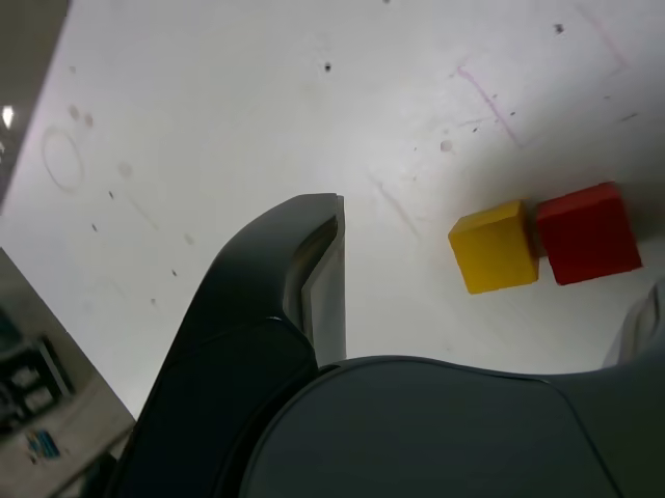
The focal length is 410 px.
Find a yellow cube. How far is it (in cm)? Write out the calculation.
Pixel: (496, 247)
Edge pixels: (458, 262), (532, 239)
Size in the image = √((532 − 458)² + (262 − 239)²) = 77 px
Real size ≈ 4.2 cm
Depth = focal length × real size ÷ size in the image = 410 × 4.2 ÷ 77 = 22.4 cm
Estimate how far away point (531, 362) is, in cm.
27.7
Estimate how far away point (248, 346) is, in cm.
7.2
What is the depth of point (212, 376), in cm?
6.8
